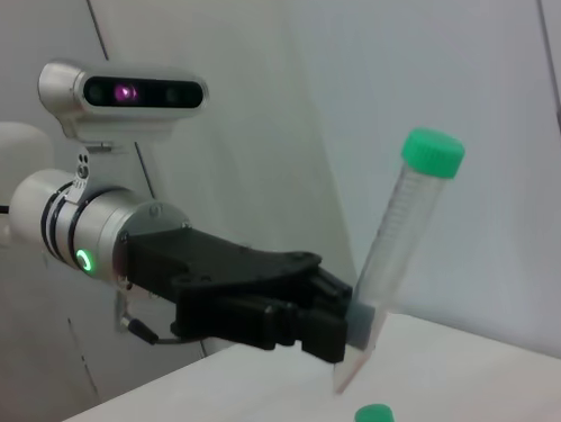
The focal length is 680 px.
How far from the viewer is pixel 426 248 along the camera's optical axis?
0.75 metres

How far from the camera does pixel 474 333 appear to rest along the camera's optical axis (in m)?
0.73

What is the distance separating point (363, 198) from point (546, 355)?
0.912ft

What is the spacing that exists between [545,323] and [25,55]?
1.50 m

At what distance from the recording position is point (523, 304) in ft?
2.15

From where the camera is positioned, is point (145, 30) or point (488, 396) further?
point (145, 30)

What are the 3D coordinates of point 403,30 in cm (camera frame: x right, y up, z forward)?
(12.0, 17.6, 67.6)

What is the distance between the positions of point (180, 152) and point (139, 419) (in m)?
0.95

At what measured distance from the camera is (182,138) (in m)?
1.58

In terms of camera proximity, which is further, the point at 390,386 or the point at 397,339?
the point at 397,339

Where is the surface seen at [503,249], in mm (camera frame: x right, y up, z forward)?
(212, -37, 653)

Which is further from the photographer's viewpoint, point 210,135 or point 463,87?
point 210,135

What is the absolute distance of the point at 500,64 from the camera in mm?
586

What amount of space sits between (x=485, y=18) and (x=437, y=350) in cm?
33.3

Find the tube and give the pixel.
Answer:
(399, 236)

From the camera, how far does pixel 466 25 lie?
606mm

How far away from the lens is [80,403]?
1835 millimetres

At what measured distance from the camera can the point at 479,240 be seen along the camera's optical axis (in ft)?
2.22
